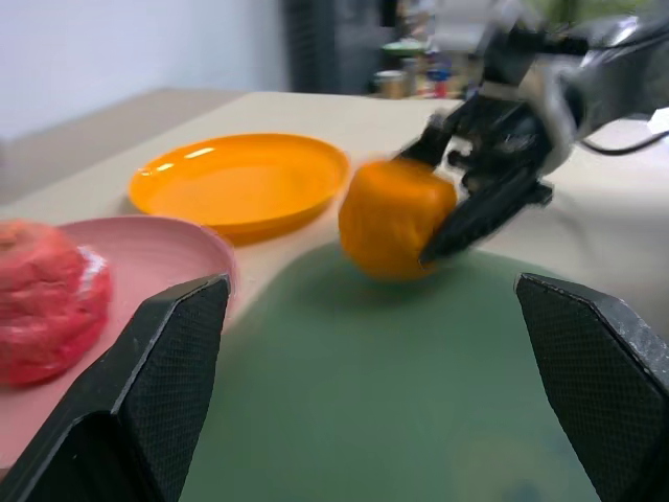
1. Please tell me whether the surface at [400, 78] or the surface at [659, 81] is farther from the camera.
the surface at [400, 78]
2. How far into the scene is the surface at [619, 420], counting from the camera?
65 mm
3. Which has the larger depth value, the surface at [655, 30] or the surface at [116, 233]?
the surface at [116, 233]
4. Is the surface at [134, 351] more distant from the camera than 40 mm? Answer yes or no.
yes
5. Camera distance of the surface at [488, 199]?
214 mm
6. What's the 3D distance the surface at [655, 30] to the surface at [400, 78]?
949 mm
7. Estimate the real-world distance between the surface at [619, 420] and the surface at [488, 199].
162 mm
